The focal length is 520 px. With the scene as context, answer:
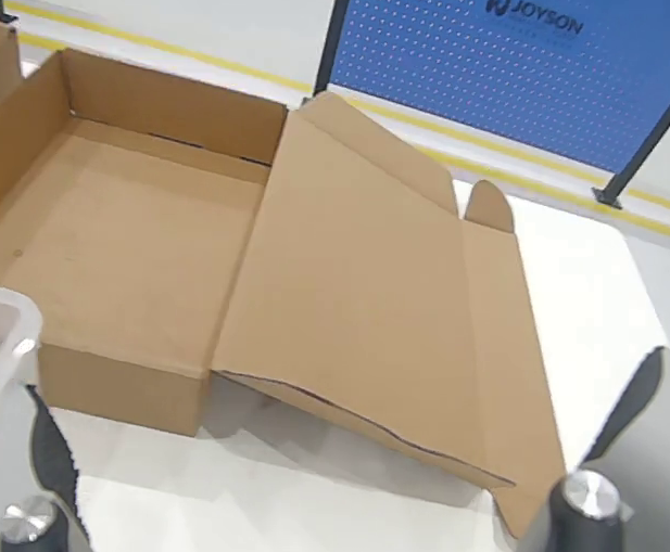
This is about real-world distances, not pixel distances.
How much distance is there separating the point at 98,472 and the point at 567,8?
244.4cm

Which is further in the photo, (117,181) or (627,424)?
(117,181)

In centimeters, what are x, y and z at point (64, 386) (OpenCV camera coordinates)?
(-15.4, 6.2, 28.2)

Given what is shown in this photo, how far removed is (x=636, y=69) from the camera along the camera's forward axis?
7.483 ft

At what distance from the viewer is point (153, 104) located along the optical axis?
19.95 inches

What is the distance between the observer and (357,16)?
229.0 centimetres

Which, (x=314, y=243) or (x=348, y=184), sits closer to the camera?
(x=314, y=243)

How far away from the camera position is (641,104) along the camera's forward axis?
2.370 m

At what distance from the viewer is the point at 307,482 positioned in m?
0.310

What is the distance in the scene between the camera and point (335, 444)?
0.334 meters

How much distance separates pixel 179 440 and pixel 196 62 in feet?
7.927

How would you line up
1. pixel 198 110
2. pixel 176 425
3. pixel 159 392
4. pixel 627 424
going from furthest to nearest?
pixel 198 110 > pixel 176 425 > pixel 159 392 > pixel 627 424

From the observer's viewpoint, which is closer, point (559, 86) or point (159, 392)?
point (159, 392)

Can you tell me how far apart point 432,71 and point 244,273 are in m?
2.312

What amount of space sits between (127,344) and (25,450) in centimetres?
27.2

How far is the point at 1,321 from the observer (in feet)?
0.795

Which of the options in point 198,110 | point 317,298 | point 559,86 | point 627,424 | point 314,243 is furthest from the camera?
point 559,86

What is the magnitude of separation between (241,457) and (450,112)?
8.037 feet

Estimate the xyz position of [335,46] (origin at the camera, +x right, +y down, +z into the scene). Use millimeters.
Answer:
(1, -969, 2357)

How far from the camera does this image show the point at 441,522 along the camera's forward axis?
314 mm

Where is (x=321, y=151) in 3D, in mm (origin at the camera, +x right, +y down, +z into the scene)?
(-11, -109, 481)

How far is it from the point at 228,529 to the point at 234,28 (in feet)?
7.980

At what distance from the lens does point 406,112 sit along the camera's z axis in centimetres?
253.3
